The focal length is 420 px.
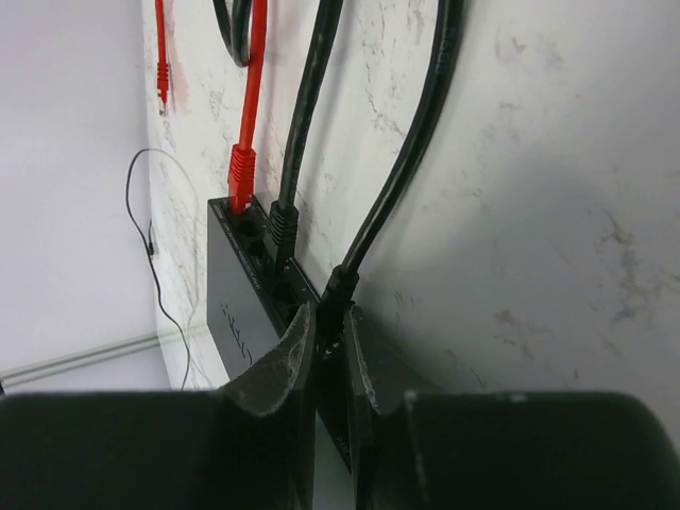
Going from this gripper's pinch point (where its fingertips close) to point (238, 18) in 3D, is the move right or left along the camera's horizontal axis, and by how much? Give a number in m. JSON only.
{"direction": "left", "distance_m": 0.038}

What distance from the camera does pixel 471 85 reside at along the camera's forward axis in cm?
9.1

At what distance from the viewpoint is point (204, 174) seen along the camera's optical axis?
30.9cm

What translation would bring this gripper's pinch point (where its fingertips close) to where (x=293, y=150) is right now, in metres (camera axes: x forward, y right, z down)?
(0.000, -0.014, -0.059)

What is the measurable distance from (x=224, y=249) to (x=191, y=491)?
0.592 ft

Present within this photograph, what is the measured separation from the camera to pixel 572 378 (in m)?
0.084

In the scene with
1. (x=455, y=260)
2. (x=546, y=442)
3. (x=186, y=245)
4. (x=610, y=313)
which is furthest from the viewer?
(x=186, y=245)

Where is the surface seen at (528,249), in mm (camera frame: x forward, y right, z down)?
(87, 40, -1)

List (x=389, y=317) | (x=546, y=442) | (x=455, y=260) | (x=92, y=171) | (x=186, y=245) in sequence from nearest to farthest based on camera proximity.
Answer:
(x=546, y=442) → (x=455, y=260) → (x=389, y=317) → (x=186, y=245) → (x=92, y=171)

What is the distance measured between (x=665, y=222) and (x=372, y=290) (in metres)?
0.088

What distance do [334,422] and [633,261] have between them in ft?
0.312

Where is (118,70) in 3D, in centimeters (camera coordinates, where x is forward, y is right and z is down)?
(44.9, -24.0, -20.3)

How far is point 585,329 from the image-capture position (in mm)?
79

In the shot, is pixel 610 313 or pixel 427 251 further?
pixel 427 251

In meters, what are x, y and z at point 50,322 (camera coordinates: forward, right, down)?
(0.792, -0.555, 0.128)

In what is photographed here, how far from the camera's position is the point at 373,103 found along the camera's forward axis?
12.2cm

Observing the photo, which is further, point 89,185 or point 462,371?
point 89,185

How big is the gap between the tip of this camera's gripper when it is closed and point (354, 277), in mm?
19

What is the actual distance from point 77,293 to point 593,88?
2.834 feet

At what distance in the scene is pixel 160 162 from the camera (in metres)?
0.472

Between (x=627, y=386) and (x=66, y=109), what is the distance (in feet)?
1.840

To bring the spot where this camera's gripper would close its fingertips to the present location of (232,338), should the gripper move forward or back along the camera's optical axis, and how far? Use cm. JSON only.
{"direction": "forward", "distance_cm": 7.1}

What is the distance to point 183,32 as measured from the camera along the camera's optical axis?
0.287 meters

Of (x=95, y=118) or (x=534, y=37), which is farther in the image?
(x=95, y=118)

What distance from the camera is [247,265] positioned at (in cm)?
18.1

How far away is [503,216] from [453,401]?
0.217ft

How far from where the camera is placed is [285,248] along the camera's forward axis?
17.4cm
